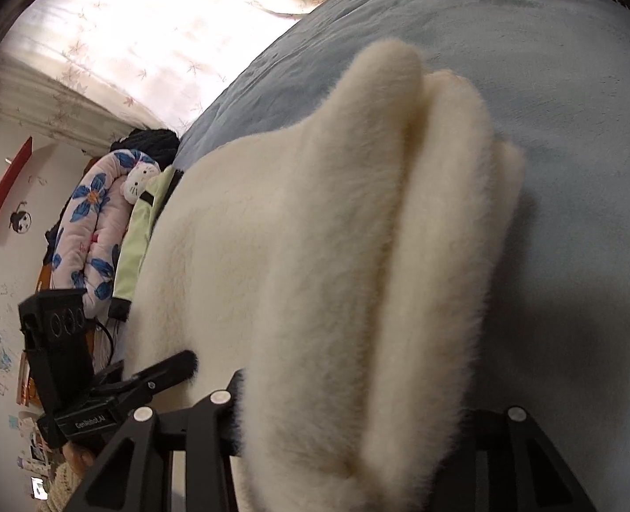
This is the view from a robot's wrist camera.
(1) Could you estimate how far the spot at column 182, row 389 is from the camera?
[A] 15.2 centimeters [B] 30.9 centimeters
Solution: A
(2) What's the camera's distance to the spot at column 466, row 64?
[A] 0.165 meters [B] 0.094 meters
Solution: A
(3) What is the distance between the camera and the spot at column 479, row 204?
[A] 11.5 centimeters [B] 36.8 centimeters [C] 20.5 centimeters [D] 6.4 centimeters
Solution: D
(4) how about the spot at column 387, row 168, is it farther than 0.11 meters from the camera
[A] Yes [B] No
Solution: B
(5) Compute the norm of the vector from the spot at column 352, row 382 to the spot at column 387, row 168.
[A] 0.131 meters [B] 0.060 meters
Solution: B
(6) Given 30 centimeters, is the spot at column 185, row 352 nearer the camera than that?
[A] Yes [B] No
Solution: A
